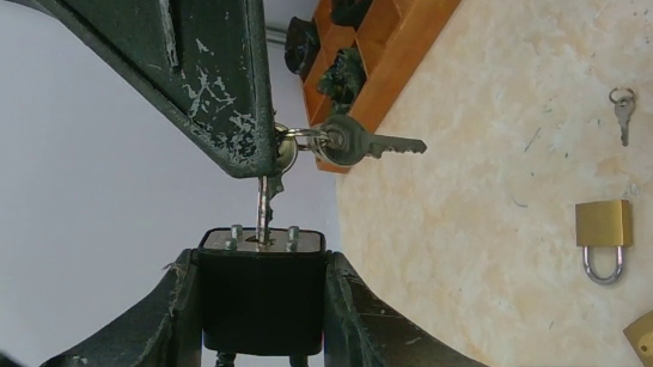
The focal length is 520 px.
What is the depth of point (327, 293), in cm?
12.7
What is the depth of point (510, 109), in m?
0.464
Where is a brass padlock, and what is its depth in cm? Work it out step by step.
Position in the image: (602, 218)
Endpoints: (603, 201), (606, 284)
Span in pixels = √((606 − 603)² + (284 − 201)²) = 83 px
Actual span ≈ 5.8 cm
Depth = focal length × actual span / span in pixels = 520 × 5.8 / 83 = 36.3 cm
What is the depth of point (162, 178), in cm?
76.2
